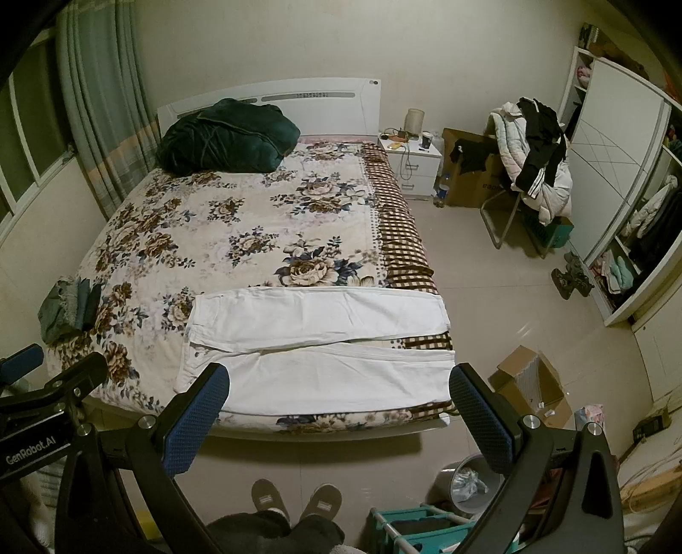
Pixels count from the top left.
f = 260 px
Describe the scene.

This is a bedroom with a large bed covered in a floral spread, with white trousers laid flat across it and a dark green bundle near the headboard. A white nightstand, a chair piled with clothes and an open wardrobe stand to the right. Two black gripper arms and the feet of a person are visible at the bottom.

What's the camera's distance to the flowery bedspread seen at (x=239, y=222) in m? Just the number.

1.06

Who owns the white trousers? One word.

Unknown

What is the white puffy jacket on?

The white puffy jacket is draped on a chair.

